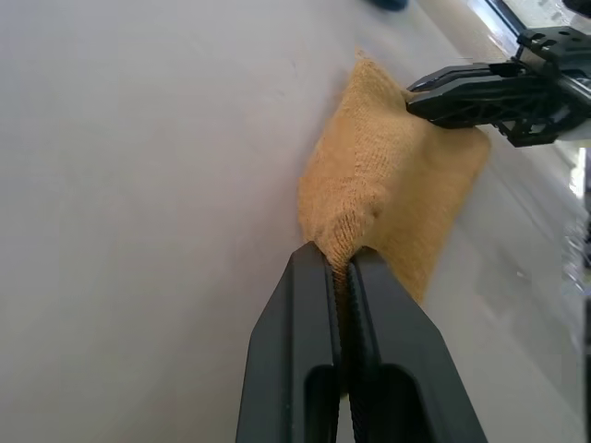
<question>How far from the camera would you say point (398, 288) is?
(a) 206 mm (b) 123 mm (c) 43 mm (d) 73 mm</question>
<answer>(d)</answer>
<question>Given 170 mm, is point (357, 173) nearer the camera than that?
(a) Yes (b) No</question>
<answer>(a)</answer>
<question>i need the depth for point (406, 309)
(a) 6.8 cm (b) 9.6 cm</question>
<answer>(a)</answer>
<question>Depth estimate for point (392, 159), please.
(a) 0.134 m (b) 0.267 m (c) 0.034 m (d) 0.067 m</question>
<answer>(a)</answer>
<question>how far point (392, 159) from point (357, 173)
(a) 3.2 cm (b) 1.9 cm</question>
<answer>(b)</answer>
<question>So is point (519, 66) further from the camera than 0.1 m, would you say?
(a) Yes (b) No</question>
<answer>(a)</answer>
